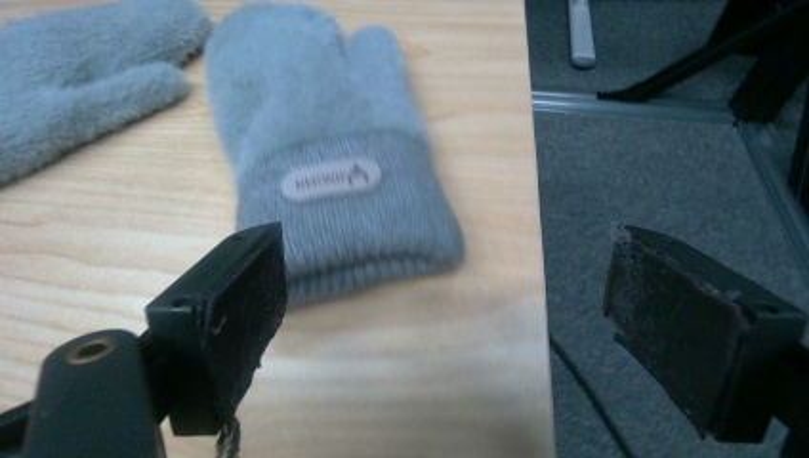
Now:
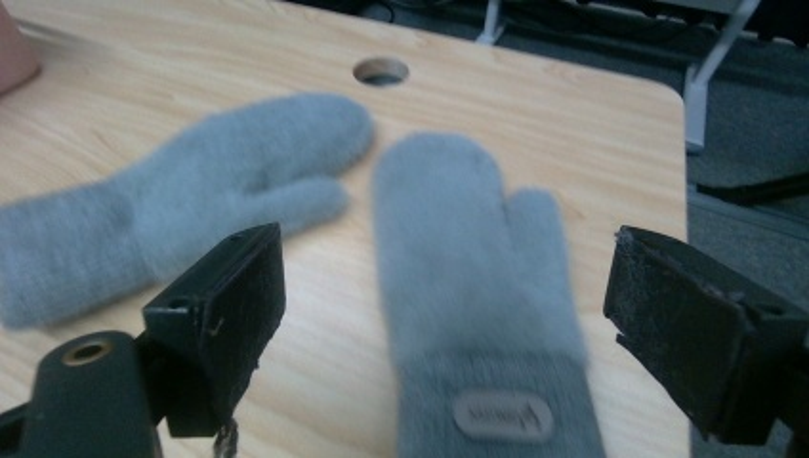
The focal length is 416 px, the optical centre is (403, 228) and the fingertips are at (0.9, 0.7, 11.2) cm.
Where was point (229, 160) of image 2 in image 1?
[38, 58]
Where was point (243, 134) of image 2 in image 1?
[51, 33]
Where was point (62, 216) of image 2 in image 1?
out of view
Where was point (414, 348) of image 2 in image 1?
[251, 162]
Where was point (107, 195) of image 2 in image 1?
out of view
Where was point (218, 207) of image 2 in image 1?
[29, 101]
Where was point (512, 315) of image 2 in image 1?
[339, 106]
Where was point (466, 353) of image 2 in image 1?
[296, 146]
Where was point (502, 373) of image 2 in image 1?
[331, 151]
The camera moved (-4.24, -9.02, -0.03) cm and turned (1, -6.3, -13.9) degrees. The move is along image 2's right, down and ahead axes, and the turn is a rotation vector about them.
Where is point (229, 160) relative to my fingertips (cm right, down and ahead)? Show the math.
Same point in image 1: (38, 58)
Lens distortion: small
With the camera's turn undone = (38, 58) rotated by (-1, 6.3, 13.9) degrees = (159, 9)
Disparity in y = 9 - 160 = -151 px
Pixels from centre = 9 - 228 = -219 px
Depth = (focal length * move down - pixels from centre * move ahead) / disparity = (416 * (-9.02) - (-219) * (-0.03)) / (-151) = (-3752.32 - 6.57) / (-151) = -3758.89 / (-151) = 24.9 cm
Right of the camera = (x - centre x) * depth / focal length = (229 - 403) * 24.9 / 416 = -10.4 cm
Down from the camera = (y - centre y) * depth / focal length = (160 - 228) * 24.9 / 416 = -4.1 cm
From the fingertips = (right, down, depth) - fingertips = (-10.4, -4.1, 24.9) - (0.9, 0.7, 11.2) = (-11.3, -4.8, 13.7) cm
Would the fingertips close on that exact spot? no
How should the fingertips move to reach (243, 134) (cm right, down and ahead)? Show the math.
Same point in image 1: (51, 33)
Lens distortion: small
With the camera's turn undone = (51, 33) rotated by (-1, 6.3, 13.9) degrees = (175, -11)
Disparity in y = -11 - 134 = -145 px
Pixels from centre = -11 - 228 = -239 px
Depth = (focal length * move down - pixels from centre * move ahead) / disparity = (416 * (-9.02) - (-239) * (-0.03)) / (-145) = (-3752.32 - 7.17) / (-145) = -3759.49 / (-145) = 25.9 cm
Right of the camera = (x - centre x) * depth / focal length = (243 - 403) * 25.9 / 416 = -10.0 cm
Down from the camera = (y - centre y) * depth / focal length = (134 - 228) * 25.9 / 416 = -5.9 cm
From the fingertips = (right, down, depth) - fingertips = (-10.0, -5.9, 25.9) - (0.9, 0.7, 11.2) = (-10.9, -6.6, 14.7) cm
Would the fingertips close on that exact spot? no
